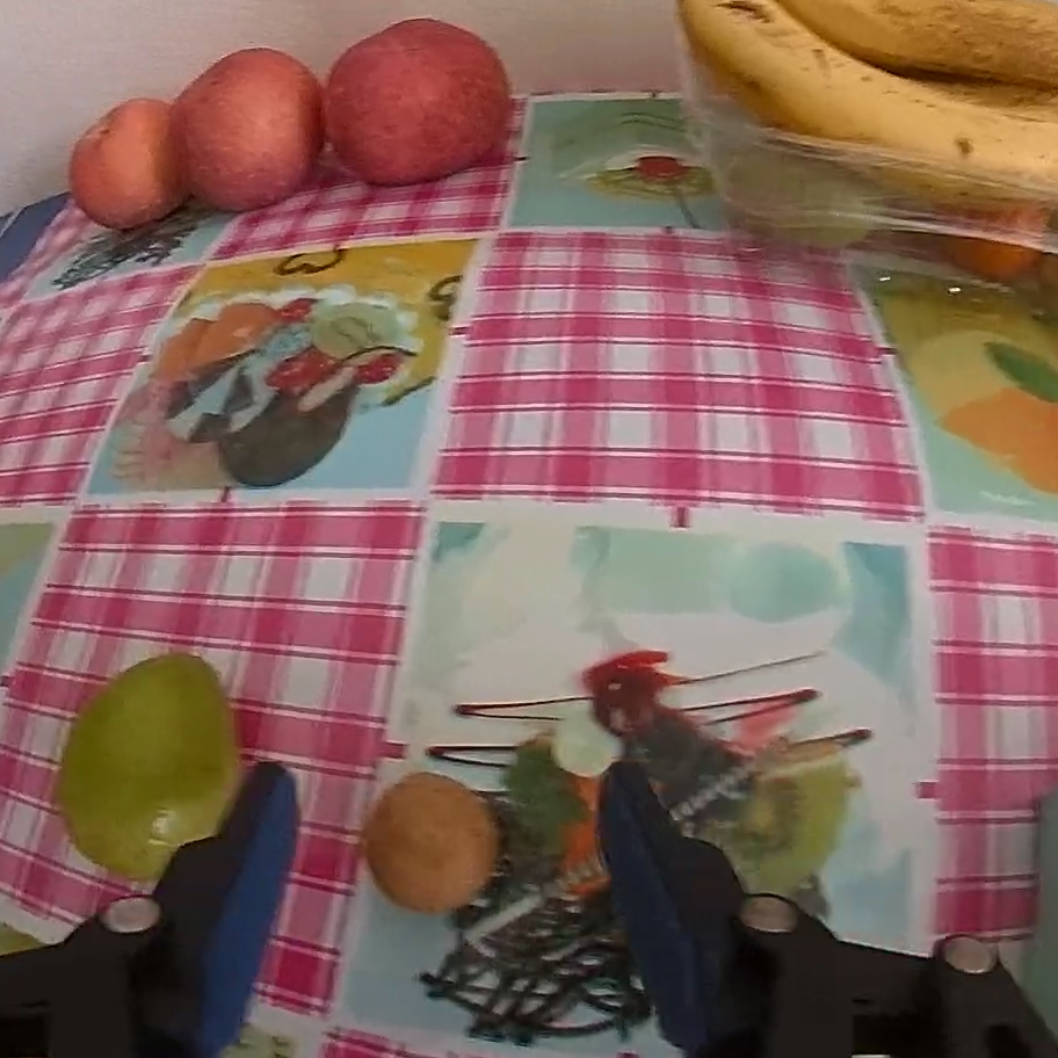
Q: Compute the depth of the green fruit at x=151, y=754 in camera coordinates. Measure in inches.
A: approximately 5.2 in
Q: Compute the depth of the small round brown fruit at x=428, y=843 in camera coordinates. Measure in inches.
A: approximately 4.8 in
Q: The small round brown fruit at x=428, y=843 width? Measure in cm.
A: approximately 2.5 cm
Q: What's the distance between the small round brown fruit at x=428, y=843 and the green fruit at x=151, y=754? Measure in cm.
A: approximately 5.8 cm
